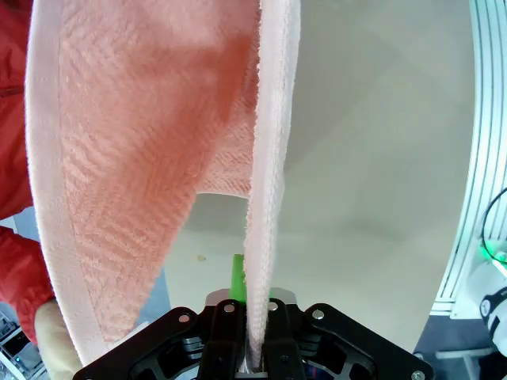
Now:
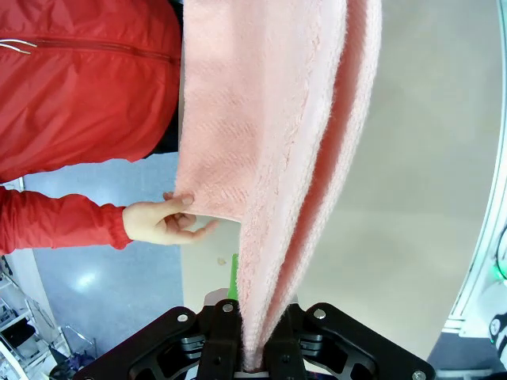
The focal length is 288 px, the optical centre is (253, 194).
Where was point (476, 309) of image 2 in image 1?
[465, 290]
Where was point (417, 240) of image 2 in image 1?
[395, 224]
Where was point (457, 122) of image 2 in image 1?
[428, 102]
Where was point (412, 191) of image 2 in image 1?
[386, 175]
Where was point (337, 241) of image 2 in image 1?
[314, 231]
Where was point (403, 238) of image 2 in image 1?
[380, 224]
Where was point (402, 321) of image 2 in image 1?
[387, 307]
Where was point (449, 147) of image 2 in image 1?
[422, 129]
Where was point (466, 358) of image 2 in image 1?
[464, 338]
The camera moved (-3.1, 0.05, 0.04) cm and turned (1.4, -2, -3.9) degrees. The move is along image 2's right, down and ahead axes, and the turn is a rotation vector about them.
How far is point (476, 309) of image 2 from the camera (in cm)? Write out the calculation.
In image 1: (465, 290)
Lens distortion: too large to triangulate
Depth ≈ 55.0 cm
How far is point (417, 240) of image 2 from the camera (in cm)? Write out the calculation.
In image 1: (395, 224)
Lens distortion: too large to triangulate
Depth ≈ 45.1 cm
